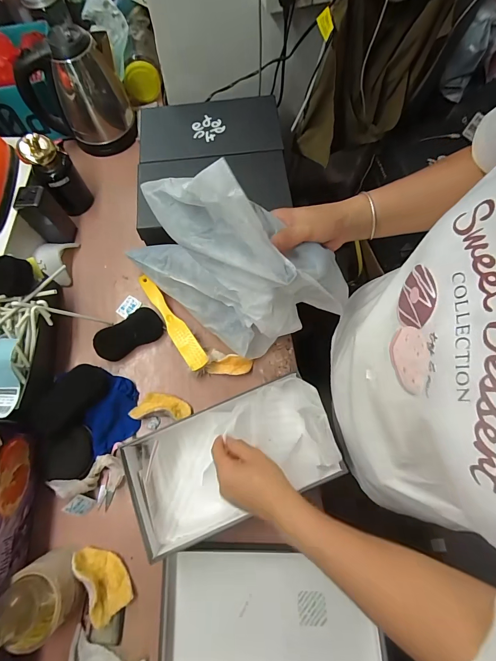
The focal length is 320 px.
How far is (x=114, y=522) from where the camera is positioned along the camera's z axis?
53.3 cm

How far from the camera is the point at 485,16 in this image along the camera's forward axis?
64.8 centimetres

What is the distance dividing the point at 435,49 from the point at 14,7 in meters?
0.922

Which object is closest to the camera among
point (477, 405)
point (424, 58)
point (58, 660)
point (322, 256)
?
point (477, 405)

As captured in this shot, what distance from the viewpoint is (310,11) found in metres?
0.577

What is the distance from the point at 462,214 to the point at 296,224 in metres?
0.159

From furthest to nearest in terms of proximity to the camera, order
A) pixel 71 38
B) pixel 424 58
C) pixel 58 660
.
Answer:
pixel 424 58, pixel 71 38, pixel 58 660

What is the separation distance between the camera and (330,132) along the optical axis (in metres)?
0.708

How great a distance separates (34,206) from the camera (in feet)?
1.776

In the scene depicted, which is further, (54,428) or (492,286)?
(54,428)

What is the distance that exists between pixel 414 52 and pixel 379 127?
0.459ft

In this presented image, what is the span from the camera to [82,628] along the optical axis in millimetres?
488

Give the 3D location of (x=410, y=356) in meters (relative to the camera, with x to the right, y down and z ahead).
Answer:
(0.138, 0.020, 0.298)

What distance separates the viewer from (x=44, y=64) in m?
0.557

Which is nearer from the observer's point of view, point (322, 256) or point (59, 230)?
point (322, 256)

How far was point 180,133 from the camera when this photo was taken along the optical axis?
0.631 m

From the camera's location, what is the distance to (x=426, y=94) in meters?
0.812

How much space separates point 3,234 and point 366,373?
2.111 ft

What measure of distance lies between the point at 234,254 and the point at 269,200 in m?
0.451

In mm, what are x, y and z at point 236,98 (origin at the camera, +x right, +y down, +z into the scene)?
(-28, -509, 667)

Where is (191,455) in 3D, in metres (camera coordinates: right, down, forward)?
(-0.101, 0.210, 0.564)

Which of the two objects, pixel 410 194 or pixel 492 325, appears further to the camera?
pixel 410 194

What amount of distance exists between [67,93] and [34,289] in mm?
452
